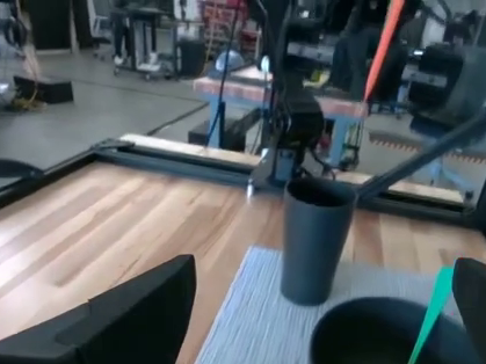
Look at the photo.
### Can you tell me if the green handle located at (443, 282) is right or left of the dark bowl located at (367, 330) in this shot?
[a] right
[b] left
a

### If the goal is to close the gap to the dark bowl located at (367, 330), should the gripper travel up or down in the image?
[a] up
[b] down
b

